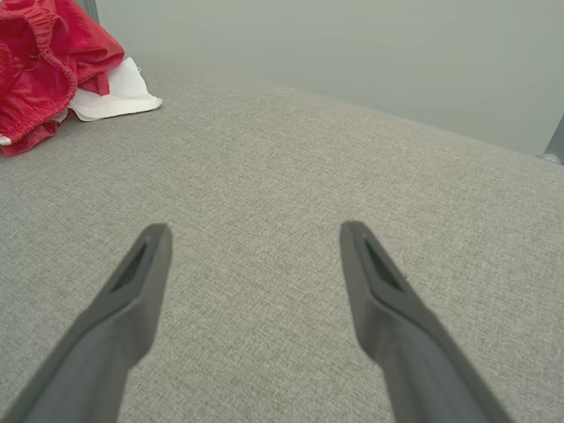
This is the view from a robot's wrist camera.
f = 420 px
For the garment located at (0, 69) and the point at (227, 346), whose distance to the camera is larger? The garment located at (0, 69).
How far is it from the point at (227, 346) over to the garment located at (0, 69)? A rough figure will do. 286 mm.
what depth is the point at (108, 327) at
A rough figure will do. 74 mm.
How far back from the lens is the point at (156, 420)? A rough figure will do. 186 mm.
How far is the point at (244, 241) beyond the point at (526, 346) as seen from the camera? A rough figure will do. 42 mm.
Please report the distance between the lens and the point at (188, 417). A rough figure will do. 188 mm.
What's the straight distance from the point at (223, 402) over to the point at (526, 346)? A rough figure will do. 153 mm.
